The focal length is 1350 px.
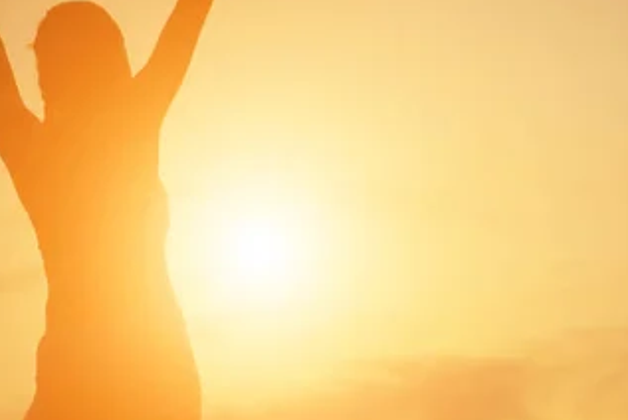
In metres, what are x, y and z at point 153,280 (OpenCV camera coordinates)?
(-0.63, 0.28, 5.31)

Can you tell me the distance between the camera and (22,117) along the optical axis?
559 centimetres

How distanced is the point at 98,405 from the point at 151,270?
557 mm

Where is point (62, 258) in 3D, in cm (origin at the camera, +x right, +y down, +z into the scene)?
(-99, 19, 536)

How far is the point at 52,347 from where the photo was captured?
17.5 ft

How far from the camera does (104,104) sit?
17.8 feet

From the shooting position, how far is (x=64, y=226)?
5394mm

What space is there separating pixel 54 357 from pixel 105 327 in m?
0.25

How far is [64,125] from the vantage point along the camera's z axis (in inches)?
217

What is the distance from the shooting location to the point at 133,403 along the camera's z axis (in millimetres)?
5190

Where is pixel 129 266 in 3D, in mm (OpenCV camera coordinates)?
(-711, 218, 5248)

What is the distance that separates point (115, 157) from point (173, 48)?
0.50 meters

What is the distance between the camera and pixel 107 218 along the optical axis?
5300 millimetres

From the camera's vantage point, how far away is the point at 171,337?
17.2 feet

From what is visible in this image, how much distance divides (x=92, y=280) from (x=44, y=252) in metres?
0.30

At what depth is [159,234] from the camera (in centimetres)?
538

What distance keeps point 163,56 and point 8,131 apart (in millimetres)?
729

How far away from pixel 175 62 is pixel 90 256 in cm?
85
